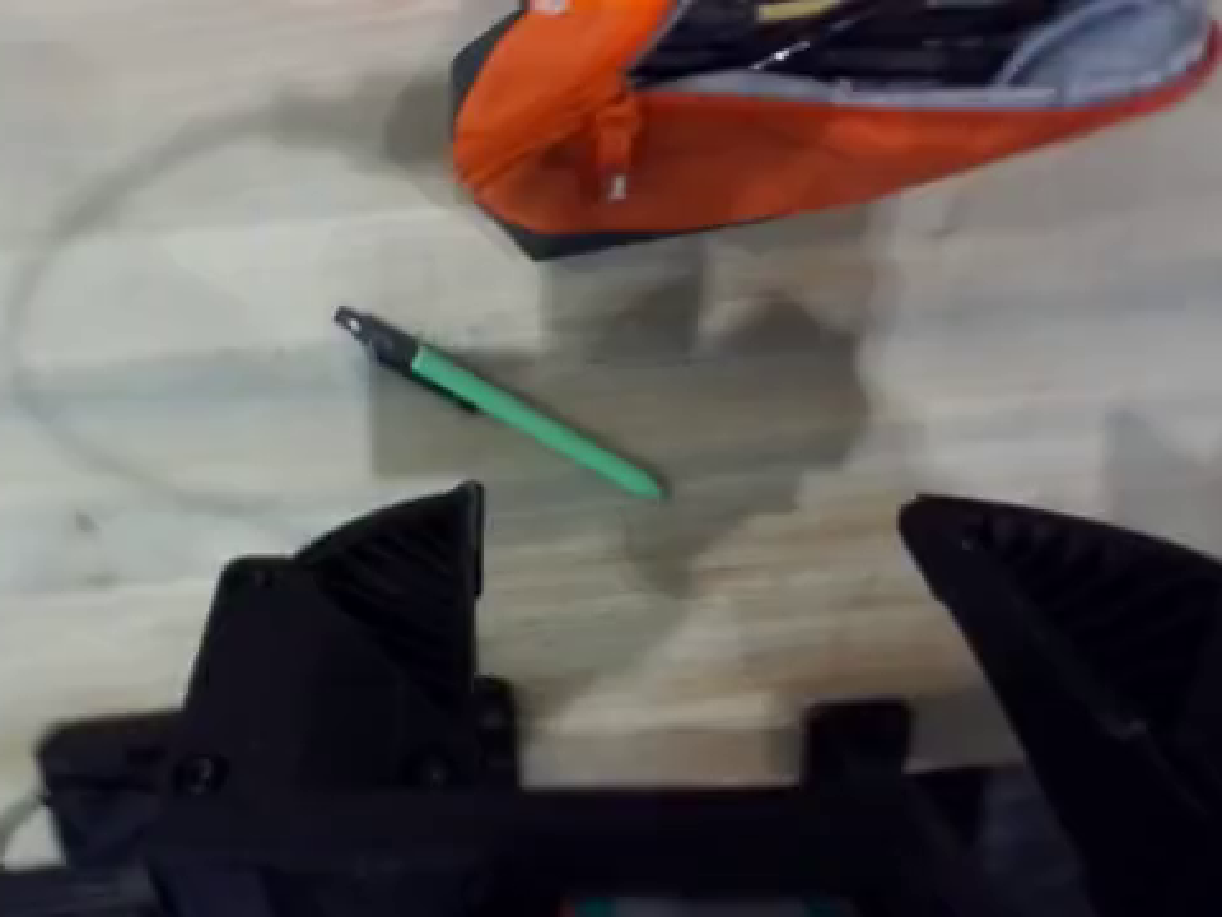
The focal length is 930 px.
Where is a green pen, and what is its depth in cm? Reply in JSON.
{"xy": [500, 411], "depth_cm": 35.7}
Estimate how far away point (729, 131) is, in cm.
27.1
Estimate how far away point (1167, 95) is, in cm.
28.2
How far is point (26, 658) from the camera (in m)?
0.38
